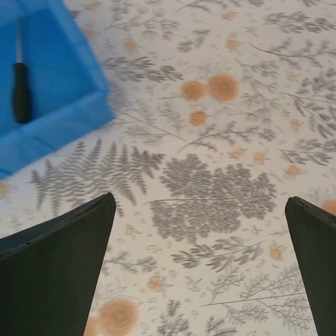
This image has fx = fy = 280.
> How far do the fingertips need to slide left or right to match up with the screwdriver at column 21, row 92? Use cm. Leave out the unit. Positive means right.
-21.4
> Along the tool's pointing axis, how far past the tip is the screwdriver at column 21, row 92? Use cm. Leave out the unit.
19.3
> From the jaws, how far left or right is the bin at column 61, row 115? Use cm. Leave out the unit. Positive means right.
-13.1
